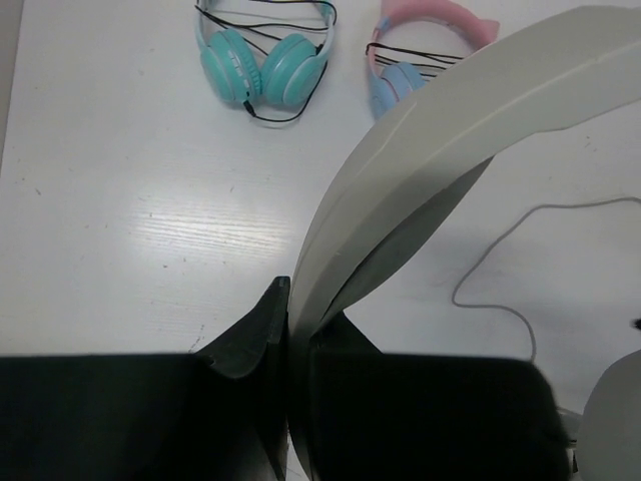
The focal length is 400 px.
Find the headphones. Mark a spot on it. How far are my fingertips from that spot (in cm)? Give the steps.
Where the fingertips would meet: at (304, 288), depth ≈ 14.9 cm
Headphones: at (287, 77), depth ≈ 46.9 cm
Ahead = object depth − fingertip depth = 46.9 − 14.9 = 32.0 cm
Right of the fingertips ≈ -3.3 cm
Down from the fingertips ≈ -21.6 cm
Distance = √(ahead² + right² + down²) = √(32.0² + (-3.3)² + (-21.6)²) = 38.7 cm
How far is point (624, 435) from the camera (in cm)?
14.8
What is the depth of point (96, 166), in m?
0.506
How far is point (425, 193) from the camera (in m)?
0.074
